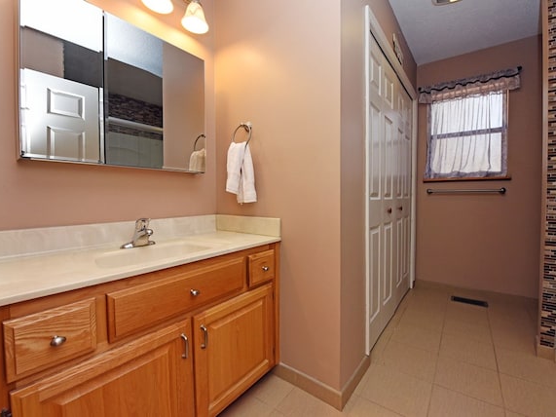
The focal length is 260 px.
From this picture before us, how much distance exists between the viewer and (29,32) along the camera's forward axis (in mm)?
1078

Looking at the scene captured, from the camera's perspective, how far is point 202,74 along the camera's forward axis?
1.67 m

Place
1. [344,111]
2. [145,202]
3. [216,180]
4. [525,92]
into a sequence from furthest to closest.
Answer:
[525,92] > [216,180] > [145,202] > [344,111]

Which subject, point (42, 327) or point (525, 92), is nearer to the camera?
point (42, 327)

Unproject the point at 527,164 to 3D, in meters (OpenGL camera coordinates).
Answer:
(2.31, 0.41, -2.31)

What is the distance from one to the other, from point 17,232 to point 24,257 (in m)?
0.10

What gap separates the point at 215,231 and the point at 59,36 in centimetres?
118

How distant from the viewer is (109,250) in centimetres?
123

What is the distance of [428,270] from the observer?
2.83 m

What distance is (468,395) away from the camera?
1308mm

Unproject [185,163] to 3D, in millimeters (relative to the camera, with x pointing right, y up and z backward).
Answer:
(-550, 272, -1604)

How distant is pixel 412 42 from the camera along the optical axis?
2.42m

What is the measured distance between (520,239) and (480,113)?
4.14 ft

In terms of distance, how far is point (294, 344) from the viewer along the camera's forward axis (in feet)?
4.70

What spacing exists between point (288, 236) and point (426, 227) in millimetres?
2118

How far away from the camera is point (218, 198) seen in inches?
70.7

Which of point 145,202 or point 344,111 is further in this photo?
point 145,202

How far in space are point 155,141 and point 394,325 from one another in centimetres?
214

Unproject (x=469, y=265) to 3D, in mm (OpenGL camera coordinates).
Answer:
(1978, -585, -2599)

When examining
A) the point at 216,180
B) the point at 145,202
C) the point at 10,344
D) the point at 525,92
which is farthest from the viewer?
the point at 525,92

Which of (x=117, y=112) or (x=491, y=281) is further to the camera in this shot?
(x=491, y=281)

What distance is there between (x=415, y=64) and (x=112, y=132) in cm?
300

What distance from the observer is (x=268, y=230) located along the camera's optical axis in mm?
1502
